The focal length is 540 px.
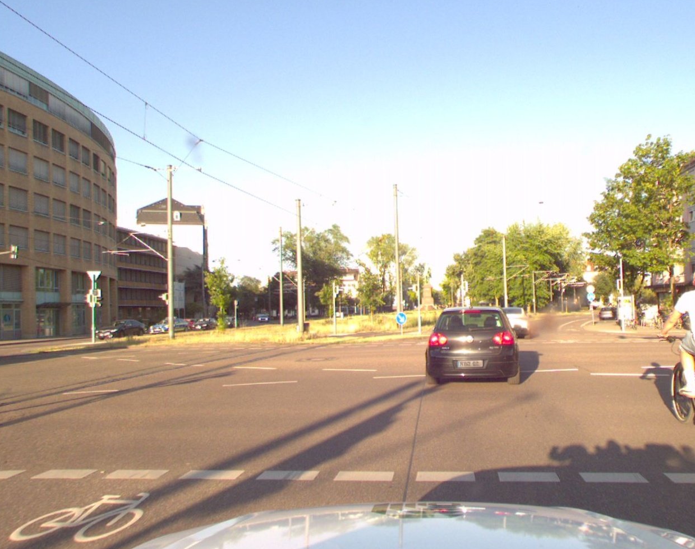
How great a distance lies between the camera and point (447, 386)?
959 cm

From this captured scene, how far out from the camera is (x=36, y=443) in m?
6.80

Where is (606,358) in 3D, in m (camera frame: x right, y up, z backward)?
(6.80, -2.15, -13.40)

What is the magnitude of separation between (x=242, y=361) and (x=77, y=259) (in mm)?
52436

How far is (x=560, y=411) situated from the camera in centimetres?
711

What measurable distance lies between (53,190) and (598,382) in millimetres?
60711

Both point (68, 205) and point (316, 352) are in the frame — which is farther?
point (68, 205)

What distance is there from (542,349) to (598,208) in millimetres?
36268

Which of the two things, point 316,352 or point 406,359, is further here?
point 316,352

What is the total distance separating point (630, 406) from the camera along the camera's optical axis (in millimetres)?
7137

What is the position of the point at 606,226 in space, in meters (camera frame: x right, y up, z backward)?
(24.04, 4.37, -47.77)

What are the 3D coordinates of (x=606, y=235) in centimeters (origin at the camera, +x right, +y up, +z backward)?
(2465, 363, -4885)

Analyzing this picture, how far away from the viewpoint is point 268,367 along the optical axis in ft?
48.0

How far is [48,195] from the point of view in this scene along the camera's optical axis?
5829 cm

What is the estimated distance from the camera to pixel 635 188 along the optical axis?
1608 inches

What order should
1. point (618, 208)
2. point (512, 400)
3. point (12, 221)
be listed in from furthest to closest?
point (12, 221) → point (618, 208) → point (512, 400)

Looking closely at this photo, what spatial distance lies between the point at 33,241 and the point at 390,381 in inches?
2152

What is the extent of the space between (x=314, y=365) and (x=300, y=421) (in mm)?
7583

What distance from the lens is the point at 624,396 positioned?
7.94 m

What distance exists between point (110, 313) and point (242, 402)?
73195mm

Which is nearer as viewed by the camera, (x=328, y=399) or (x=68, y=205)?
(x=328, y=399)

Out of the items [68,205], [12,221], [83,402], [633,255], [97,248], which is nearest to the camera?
[83,402]

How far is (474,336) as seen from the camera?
9136 millimetres
